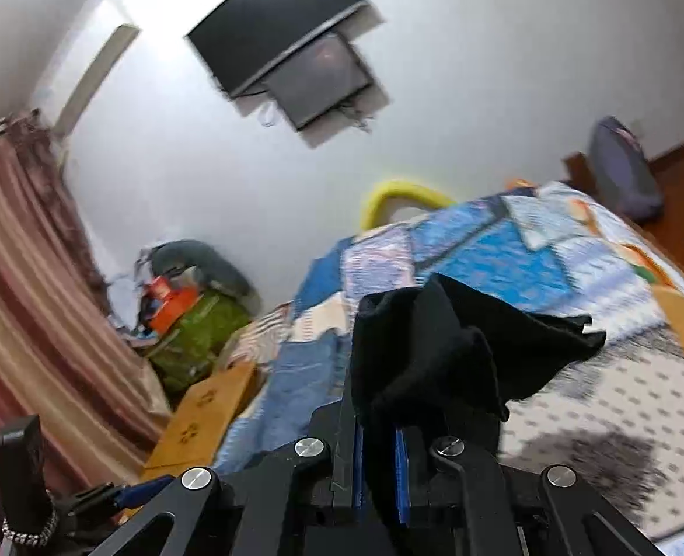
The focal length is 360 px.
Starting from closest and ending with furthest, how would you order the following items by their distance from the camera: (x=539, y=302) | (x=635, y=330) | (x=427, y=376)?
(x=427, y=376), (x=635, y=330), (x=539, y=302)

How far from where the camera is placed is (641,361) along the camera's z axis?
0.26 metres

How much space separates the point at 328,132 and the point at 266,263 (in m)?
0.77

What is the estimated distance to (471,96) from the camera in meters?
1.32

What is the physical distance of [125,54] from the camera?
142.4cm

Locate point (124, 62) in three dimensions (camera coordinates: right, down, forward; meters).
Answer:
(-1.224, -1.177, 1.450)

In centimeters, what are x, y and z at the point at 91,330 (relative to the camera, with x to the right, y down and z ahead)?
(-136.9, 26.9, 159.8)

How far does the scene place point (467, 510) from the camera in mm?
57

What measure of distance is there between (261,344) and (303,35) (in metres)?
1.23

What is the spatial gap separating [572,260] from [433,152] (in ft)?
3.84

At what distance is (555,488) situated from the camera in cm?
5.8

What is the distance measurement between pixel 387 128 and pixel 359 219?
45.2 centimetres

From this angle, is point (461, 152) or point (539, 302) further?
point (461, 152)

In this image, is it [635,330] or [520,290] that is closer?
[635,330]

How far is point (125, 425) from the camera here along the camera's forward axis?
1476 mm

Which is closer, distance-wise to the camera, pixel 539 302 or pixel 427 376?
pixel 427 376

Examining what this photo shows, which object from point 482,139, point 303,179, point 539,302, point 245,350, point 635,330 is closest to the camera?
point 635,330

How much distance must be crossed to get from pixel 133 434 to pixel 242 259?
1.11m

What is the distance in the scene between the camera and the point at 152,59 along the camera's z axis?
1434 millimetres

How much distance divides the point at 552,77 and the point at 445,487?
1694 millimetres

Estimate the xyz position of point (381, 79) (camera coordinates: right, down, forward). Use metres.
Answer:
(0.154, -0.844, 1.360)

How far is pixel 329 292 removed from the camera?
86.3 centimetres

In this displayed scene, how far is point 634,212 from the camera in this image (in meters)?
1.06
